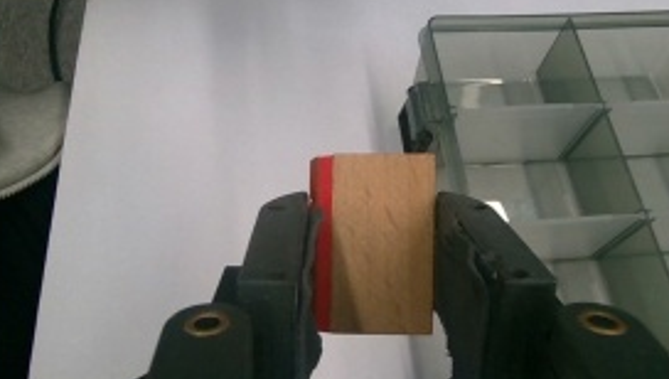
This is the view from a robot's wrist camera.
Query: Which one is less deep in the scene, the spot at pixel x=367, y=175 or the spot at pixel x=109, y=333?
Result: The spot at pixel x=367, y=175
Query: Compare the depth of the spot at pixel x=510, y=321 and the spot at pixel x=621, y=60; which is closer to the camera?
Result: The spot at pixel x=510, y=321
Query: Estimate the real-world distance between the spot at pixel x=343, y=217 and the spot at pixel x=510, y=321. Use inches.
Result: Around 1.2 inches
